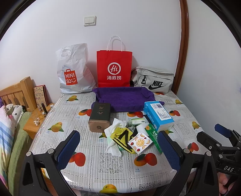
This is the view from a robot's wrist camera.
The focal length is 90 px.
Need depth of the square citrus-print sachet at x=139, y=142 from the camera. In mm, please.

277mm

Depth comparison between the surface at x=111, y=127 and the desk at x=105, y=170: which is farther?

the surface at x=111, y=127

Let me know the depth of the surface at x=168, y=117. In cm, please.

36.5cm

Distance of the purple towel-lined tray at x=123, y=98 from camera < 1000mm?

yep

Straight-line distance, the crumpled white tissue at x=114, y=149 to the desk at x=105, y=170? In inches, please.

3.1in

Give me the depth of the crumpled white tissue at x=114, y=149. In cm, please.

28.3cm

